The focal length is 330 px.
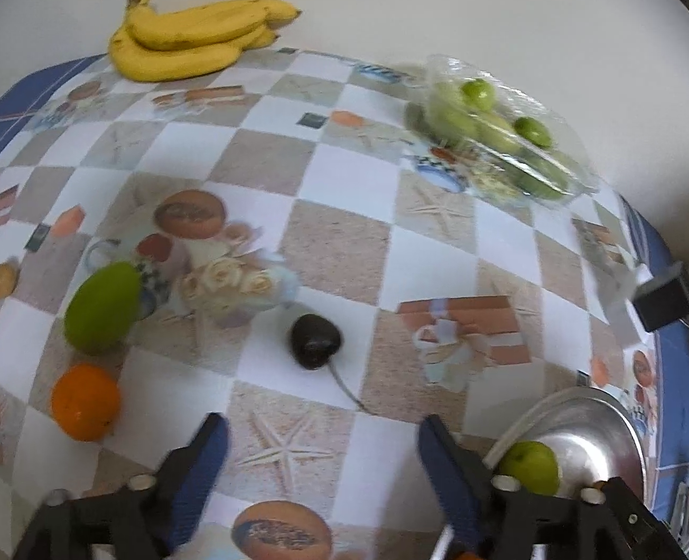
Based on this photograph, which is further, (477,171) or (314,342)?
(477,171)

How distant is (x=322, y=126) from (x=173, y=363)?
0.218m

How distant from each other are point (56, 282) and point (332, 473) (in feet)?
0.719

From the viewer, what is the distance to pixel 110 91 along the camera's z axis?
0.841 ft

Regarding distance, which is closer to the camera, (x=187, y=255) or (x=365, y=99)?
(x=187, y=255)

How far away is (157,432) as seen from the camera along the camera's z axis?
13.7cm

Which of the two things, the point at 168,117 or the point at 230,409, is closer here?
the point at 230,409

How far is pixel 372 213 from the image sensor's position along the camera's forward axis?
8.75 inches

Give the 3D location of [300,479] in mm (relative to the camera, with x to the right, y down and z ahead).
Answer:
(-21, 101, 142)

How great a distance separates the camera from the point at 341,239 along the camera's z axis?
208 millimetres

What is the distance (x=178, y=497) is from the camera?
2.26 inches

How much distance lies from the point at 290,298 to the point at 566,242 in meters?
0.271

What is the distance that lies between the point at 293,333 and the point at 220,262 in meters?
0.068

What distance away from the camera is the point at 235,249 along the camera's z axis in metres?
0.192

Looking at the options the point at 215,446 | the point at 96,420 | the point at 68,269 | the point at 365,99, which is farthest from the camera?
the point at 365,99

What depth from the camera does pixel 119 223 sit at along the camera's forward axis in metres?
0.186

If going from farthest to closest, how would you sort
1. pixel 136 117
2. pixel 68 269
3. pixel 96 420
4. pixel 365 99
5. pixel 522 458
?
pixel 365 99
pixel 136 117
pixel 68 269
pixel 522 458
pixel 96 420

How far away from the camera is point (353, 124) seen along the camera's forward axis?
267 millimetres

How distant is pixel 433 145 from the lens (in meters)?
0.279

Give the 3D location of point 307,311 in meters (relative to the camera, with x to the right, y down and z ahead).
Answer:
(-0.021, 0.018, 0.183)

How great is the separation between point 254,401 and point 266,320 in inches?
1.79

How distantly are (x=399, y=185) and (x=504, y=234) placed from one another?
0.096 metres

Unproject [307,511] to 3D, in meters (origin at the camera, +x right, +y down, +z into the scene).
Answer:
(-0.017, 0.118, 0.135)
